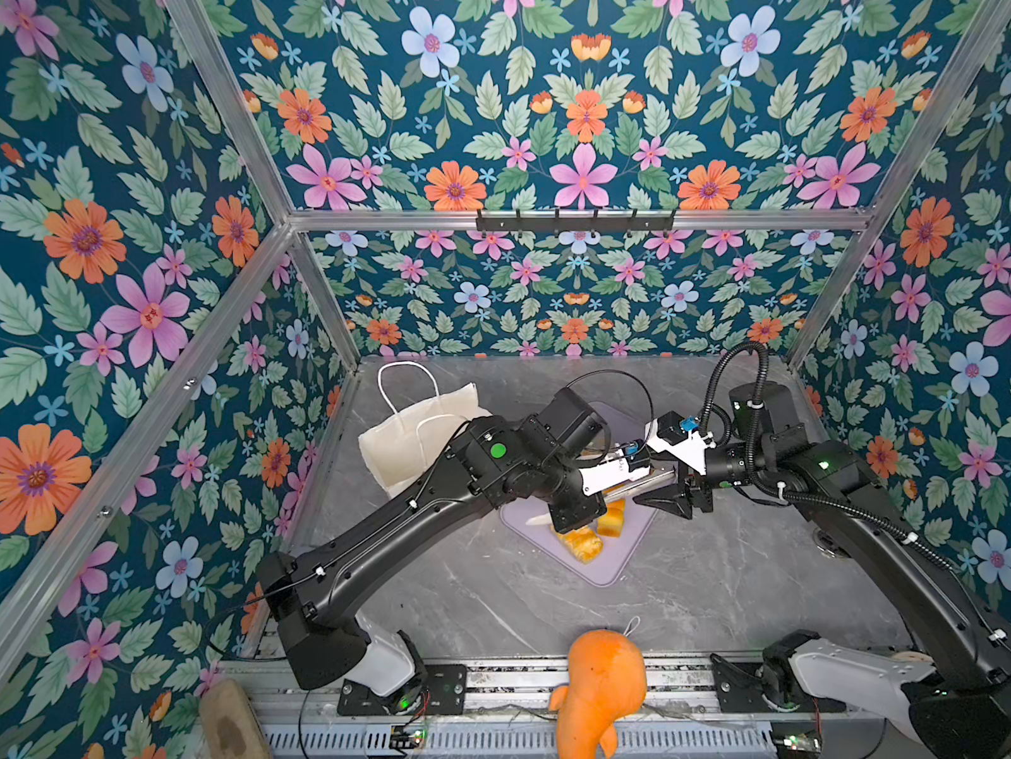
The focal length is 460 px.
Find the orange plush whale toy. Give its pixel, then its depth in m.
(608, 682), 0.687 m
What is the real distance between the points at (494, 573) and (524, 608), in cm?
8.8
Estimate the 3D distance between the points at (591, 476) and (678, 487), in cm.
11.2
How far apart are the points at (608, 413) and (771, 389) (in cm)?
58.4
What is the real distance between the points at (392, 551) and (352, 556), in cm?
3.4
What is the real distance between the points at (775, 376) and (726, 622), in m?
0.651
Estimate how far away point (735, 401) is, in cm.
56.7
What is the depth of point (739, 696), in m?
0.744
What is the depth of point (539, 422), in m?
0.507
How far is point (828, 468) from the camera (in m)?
0.493
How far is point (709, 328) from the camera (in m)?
1.202
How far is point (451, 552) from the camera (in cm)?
91.6
